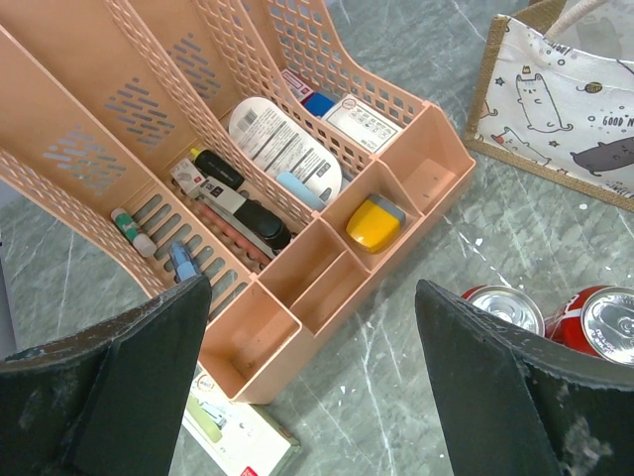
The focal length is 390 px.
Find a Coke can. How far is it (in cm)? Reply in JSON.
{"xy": [509, 304], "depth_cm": 26.5}
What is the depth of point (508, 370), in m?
0.080
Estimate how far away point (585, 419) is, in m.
0.059
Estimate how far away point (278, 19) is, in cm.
46.5
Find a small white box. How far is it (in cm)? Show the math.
Position in the image: (236, 433)
Opposite edges: (212, 456), (254, 406)
Apparent size = sqrt((254 - 212)**2 + (456 - 406)**2) = 65 px
True size ~ 5.5 cm
Distance from the camera = focal length * true size / apparent size = 390 * 5.5 / 65 = 33.0 cm
